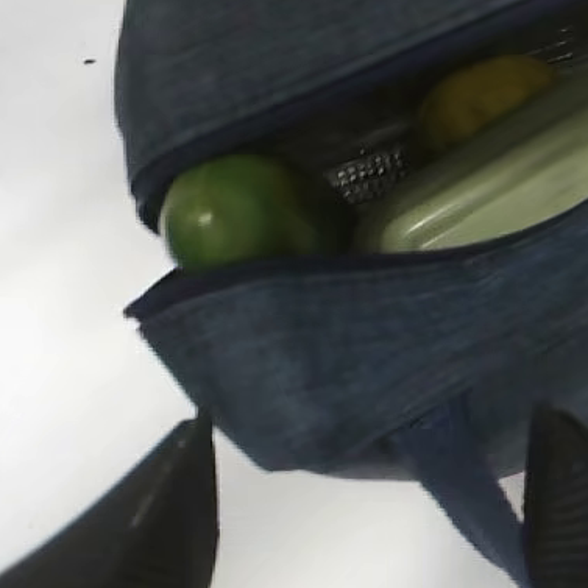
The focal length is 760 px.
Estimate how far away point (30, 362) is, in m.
0.352
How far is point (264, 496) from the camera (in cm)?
30.9
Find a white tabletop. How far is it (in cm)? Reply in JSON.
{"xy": [0, 267], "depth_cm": 38.0}
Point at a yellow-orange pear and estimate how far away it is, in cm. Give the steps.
Location: (482, 95)
Edges: (420, 130), (536, 59)
Apparent span = √((536 - 420)² + (130 - 59)²) = 136 px
Actual span ≈ 5.8 cm
Depth = focal length × actual span / apparent span = 760 × 5.8 / 136 = 32.4 cm
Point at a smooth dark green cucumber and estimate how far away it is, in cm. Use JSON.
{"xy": [236, 212], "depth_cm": 18.7}
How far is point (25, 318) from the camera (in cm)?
36.4
